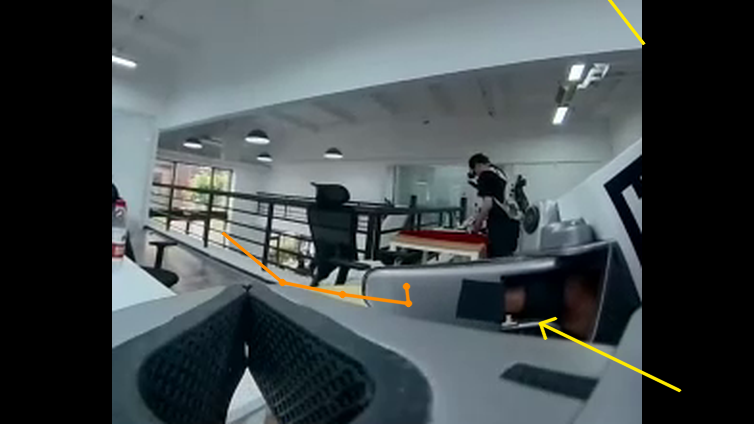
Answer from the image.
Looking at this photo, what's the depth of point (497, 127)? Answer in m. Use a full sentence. Point (497, 127) is at a depth of 6.29 meters.
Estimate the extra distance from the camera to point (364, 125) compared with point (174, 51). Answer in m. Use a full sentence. The depth gap between point (174, 51) and the farther point (364, 125) is 2.50 meters.
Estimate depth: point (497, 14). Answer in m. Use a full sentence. The z-distance from the camera to point (497, 14) is 2.29 meters.
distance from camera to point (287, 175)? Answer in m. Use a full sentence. The z-distance from the camera to point (287, 175) is 5.78 meters.
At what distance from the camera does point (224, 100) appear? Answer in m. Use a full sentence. Point (224, 100) lies at roughly 3.54 meters from the camera.
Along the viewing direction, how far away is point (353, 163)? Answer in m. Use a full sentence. Point (353, 163) has a depth from the camera of 6.09 meters.
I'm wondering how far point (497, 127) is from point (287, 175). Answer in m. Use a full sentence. The 3D distance between point (287, 175) and point (497, 127) comes to 4.49 meters.
